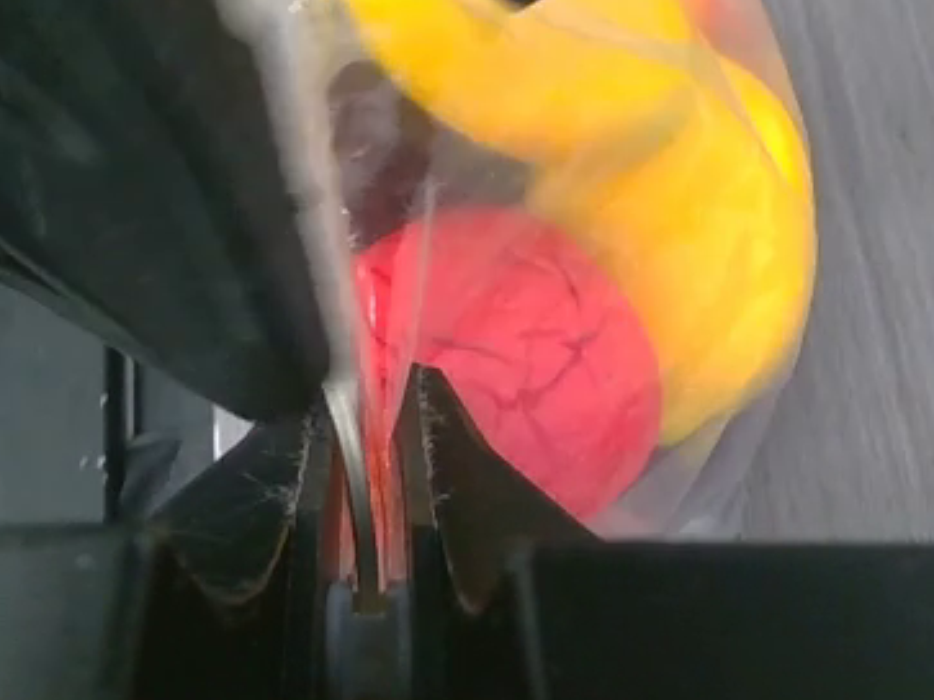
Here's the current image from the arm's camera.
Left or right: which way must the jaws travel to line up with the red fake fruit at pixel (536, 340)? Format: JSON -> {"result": "right"}
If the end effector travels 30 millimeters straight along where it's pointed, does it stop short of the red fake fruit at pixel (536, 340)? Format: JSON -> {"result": false}
